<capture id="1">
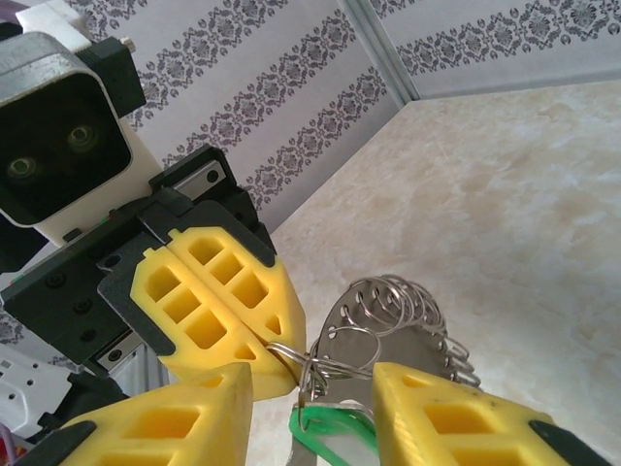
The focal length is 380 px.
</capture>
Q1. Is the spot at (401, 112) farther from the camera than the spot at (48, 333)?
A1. Yep

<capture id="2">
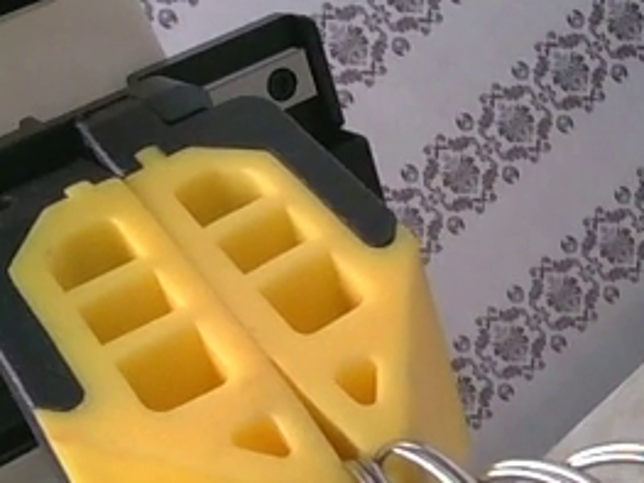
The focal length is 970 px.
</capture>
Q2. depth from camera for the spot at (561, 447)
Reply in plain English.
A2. The estimated depth of the spot at (561, 447) from the camera is 75.7 cm.

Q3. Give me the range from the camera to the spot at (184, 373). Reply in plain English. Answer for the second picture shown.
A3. The distance between the camera and the spot at (184, 373) comes out to 11.3 cm.

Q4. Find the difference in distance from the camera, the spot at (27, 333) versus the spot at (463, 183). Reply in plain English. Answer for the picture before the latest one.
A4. The spot at (27, 333) sits deeper in the scene than the spot at (463, 183), by 17.2 cm.

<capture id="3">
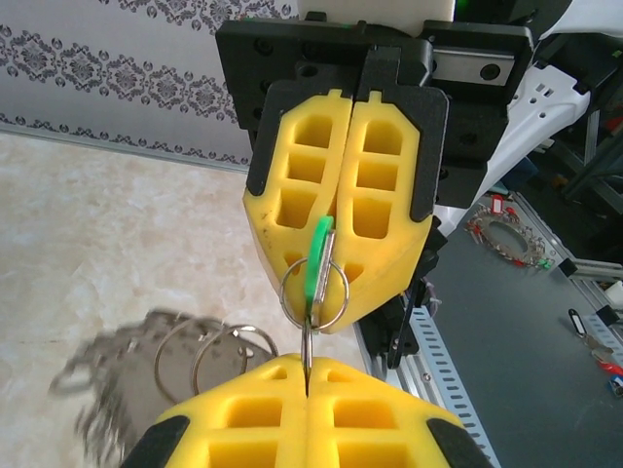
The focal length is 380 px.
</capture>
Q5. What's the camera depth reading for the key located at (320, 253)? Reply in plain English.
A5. Relative to the camera, the key located at (320, 253) sits at a depth of 9.0 cm.

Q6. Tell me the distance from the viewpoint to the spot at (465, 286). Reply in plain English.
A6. The camera depth at the spot at (465, 286) is 61.8 cm.

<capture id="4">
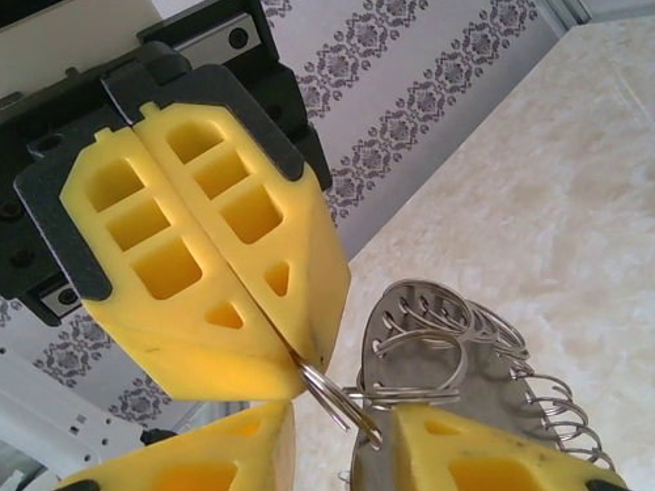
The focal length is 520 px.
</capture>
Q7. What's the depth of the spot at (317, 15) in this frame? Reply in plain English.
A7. The spot at (317, 15) appears at a camera distance of 70.8 cm.

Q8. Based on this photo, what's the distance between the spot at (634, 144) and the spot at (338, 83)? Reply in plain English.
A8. The actual distance between the spot at (634, 144) and the spot at (338, 83) is close to 41.0 cm.

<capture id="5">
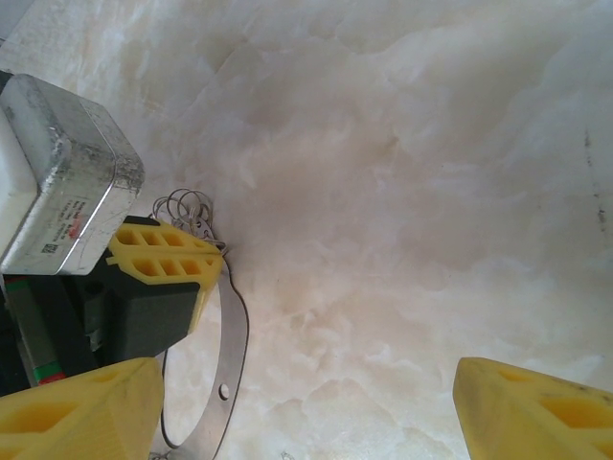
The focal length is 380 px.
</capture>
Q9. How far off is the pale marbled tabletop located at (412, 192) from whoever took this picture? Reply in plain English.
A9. The camera sees the pale marbled tabletop located at (412, 192) at a depth of 15.5 cm.

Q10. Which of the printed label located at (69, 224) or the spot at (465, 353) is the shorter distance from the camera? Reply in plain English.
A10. For the printed label located at (69, 224) versus the spot at (465, 353), closer to the camera is the printed label located at (69, 224).

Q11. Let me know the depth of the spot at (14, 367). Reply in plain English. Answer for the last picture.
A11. The camera sees the spot at (14, 367) at a depth of 11.4 cm.

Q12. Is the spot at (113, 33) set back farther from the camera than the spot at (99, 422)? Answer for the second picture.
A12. Yep

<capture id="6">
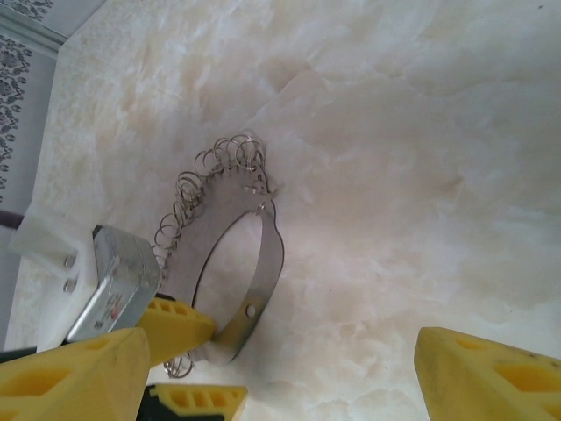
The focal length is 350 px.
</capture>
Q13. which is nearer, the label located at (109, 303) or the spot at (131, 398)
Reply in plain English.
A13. Between the label located at (109, 303) and the spot at (131, 398), the one closer to the camera is the spot at (131, 398).

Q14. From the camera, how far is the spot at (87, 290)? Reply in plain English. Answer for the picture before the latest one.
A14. The camera sees the spot at (87, 290) at a depth of 13.7 cm.

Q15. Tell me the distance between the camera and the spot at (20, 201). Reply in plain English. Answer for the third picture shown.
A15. Along the camera's viewing axis, the spot at (20, 201) is 44.7 cm out.

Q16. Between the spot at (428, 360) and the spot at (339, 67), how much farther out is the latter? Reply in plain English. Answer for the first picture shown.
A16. Depth-wise, the spot at (339, 67) exceeds the spot at (428, 360) by 66.1 cm.

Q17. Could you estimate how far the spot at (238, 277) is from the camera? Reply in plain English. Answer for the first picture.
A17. From the lens, the spot at (238, 277) is about 13.0 cm away.

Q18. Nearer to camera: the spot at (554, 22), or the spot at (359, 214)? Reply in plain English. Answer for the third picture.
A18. Of the spot at (554, 22) and the spot at (359, 214), nearest the camera position is the spot at (359, 214).

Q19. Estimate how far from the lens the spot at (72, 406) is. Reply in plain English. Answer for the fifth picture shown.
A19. The spot at (72, 406) appears at a camera distance of 7.0 cm.

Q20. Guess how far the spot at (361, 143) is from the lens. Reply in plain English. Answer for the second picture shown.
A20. The z-distance from the camera to the spot at (361, 143) is 18.3 cm.

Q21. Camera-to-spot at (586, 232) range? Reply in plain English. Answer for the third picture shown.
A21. Looking through the camera, the spot at (586, 232) is about 297.1 cm away.

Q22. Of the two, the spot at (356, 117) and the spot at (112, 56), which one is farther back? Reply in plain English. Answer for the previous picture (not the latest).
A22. For the spot at (356, 117) versus the spot at (112, 56), the deeper object is the spot at (112, 56).

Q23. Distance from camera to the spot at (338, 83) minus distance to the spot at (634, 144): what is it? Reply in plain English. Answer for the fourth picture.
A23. The spot at (338, 83) is more remote from the camera than the spot at (634, 144) by 27.2 cm.

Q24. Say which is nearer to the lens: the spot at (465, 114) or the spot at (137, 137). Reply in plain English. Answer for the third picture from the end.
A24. The spot at (465, 114) and the spot at (137, 137) differ in depth, and the closer of them is the spot at (137, 137).

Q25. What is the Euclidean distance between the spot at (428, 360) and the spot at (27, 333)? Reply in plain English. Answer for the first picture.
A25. Straight-line distance, the spot at (428, 360) to the spot at (27, 333): 78.0 cm.

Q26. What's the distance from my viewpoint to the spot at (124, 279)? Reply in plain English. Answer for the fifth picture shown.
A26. Looking through the camera, the spot at (124, 279) is about 14.4 cm away.

